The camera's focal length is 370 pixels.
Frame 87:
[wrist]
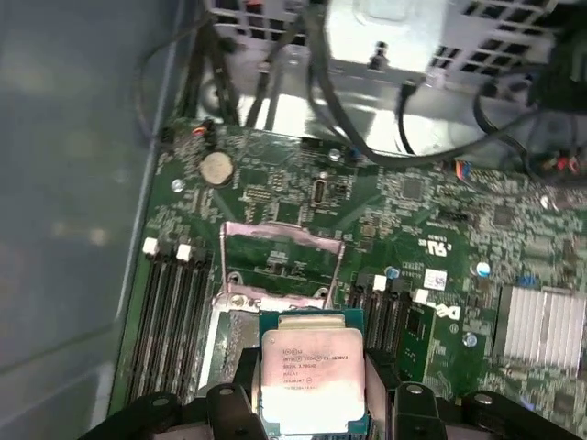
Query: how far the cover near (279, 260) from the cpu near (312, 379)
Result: Approx. 3.5 inches.
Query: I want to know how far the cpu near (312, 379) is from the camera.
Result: Approx. 5.9 inches.
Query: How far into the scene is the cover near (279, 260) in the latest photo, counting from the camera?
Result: Approx. 8.9 inches.
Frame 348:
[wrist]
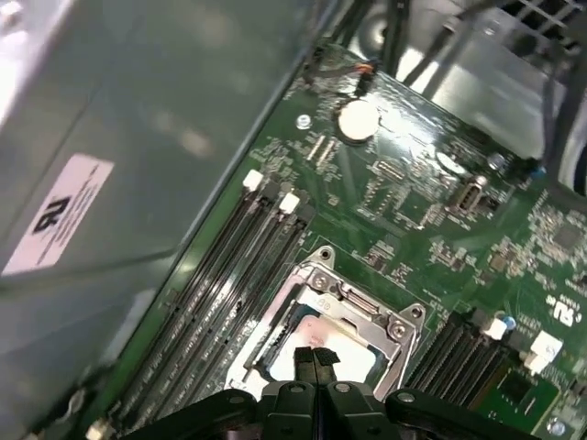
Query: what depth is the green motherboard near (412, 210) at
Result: Approx. 7.4 inches.
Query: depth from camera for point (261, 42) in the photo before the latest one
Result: Approx. 9.6 inches.
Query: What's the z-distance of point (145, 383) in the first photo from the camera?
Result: Approx. 8.7 inches.
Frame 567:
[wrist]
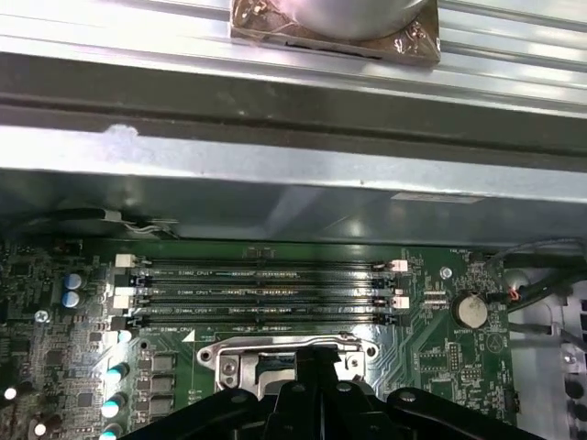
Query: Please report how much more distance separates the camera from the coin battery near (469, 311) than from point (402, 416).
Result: Approx. 4.7 inches.
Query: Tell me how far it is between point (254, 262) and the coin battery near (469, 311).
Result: Approx. 5.3 inches.
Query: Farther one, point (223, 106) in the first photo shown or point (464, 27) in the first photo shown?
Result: Point (223, 106) in the first photo shown.
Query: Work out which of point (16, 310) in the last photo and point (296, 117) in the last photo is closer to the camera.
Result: Point (296, 117) in the last photo.
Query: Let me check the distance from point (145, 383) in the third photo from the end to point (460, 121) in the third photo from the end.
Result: Approx. 10.4 inches.
